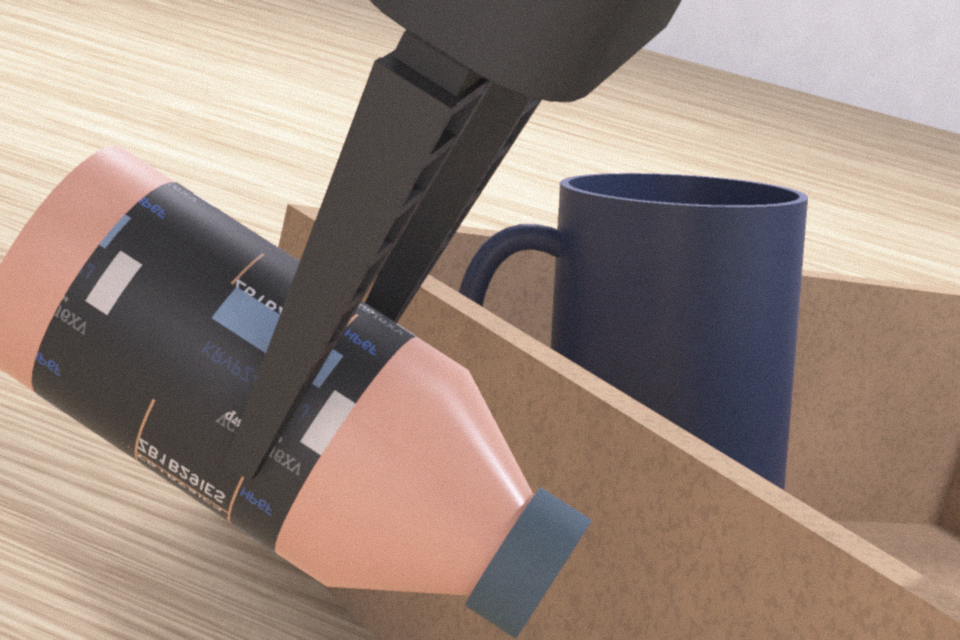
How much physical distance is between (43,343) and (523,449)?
0.238 metres

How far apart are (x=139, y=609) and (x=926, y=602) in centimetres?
29.4

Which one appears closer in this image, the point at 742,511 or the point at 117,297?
the point at 117,297

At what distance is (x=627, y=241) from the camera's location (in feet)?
2.289

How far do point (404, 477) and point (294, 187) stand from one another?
111.9 centimetres

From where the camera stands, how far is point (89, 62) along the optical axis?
6.236 feet

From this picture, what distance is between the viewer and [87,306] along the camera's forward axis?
0.411 meters

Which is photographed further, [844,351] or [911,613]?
[844,351]

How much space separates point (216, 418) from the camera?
16.08 inches

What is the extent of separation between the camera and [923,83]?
3663 mm

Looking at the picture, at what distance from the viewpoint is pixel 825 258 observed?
1792mm

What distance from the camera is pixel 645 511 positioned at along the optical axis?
1.877 feet

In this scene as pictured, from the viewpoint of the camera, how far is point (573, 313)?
719 millimetres

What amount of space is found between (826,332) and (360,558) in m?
0.544

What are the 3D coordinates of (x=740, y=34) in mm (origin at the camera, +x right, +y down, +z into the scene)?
(491, -538, 3786)

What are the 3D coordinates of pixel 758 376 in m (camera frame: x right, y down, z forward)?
(0.098, 0.020, 0.710)

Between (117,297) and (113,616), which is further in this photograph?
(113,616)

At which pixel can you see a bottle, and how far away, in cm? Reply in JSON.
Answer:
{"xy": [183, 362], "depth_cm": 40.9}
